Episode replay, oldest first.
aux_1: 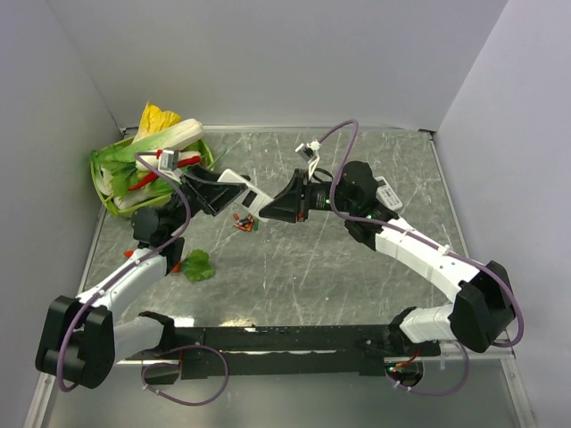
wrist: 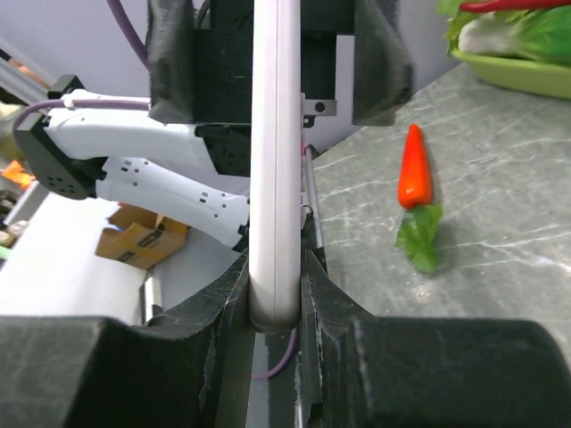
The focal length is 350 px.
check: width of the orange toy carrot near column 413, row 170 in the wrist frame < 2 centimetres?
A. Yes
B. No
B
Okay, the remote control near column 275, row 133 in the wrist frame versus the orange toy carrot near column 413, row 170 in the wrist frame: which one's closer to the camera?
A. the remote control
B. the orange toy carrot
A
